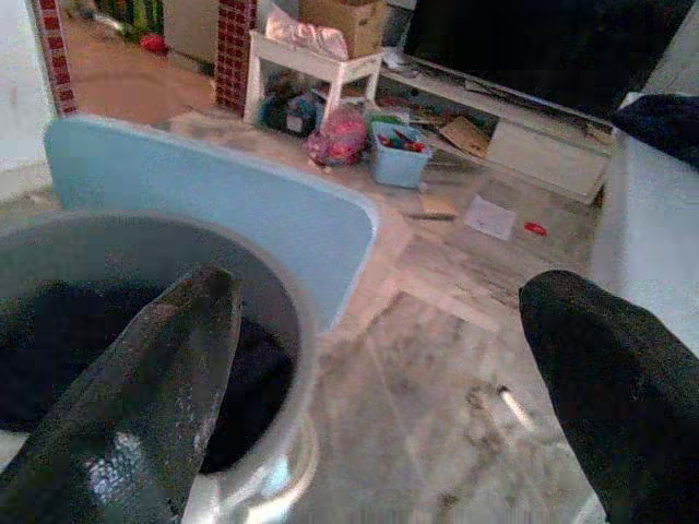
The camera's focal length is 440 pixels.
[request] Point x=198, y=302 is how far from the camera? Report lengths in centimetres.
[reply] It's roughly 8.0 cm from the lens.
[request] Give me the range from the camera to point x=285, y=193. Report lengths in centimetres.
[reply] It's about 44.4 cm away.
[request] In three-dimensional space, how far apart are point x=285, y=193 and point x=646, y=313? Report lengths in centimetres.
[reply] Looks like 39.2 cm.
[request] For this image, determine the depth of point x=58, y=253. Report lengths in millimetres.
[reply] Somewhere near 414 mm.
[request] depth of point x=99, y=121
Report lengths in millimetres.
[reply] Roughly 449 mm.
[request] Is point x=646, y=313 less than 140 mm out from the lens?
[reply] yes
